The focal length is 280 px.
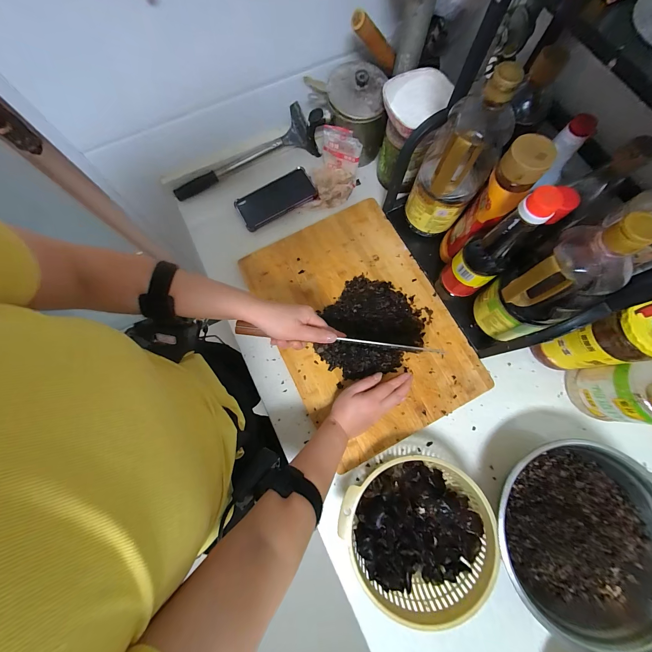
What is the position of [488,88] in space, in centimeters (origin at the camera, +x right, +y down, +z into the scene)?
(18.4, -27.0, 31.8)

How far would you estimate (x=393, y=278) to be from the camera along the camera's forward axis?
0.535 m

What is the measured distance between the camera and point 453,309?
1.677ft

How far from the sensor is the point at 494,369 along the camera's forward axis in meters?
0.506

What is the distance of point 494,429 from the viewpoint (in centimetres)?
48.0

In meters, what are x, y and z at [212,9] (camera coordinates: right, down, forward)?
(-0.167, -0.465, 0.410)

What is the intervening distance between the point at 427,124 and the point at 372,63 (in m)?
0.246

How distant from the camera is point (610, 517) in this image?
0.386 m

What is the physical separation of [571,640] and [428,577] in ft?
0.557

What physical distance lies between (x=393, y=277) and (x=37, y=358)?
19.26 inches

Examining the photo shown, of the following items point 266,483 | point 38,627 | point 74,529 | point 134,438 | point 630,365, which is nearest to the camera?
point 38,627

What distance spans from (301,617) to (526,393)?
1456mm

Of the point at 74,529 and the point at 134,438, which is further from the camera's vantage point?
the point at 134,438

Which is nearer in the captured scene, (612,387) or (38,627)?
(38,627)

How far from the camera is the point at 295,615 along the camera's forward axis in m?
1.249

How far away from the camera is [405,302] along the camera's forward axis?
51.7cm

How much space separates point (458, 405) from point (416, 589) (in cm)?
27.7

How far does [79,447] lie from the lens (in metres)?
0.174

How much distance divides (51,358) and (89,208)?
0.676 meters

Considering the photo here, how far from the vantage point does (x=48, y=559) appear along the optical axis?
0.136 meters

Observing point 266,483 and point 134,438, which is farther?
point 266,483

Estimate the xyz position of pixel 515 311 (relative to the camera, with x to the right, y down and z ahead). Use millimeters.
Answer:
(271, -20, 400)

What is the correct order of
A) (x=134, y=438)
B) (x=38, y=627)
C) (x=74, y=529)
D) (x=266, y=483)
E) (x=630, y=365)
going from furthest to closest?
1. (x=630, y=365)
2. (x=266, y=483)
3. (x=134, y=438)
4. (x=74, y=529)
5. (x=38, y=627)
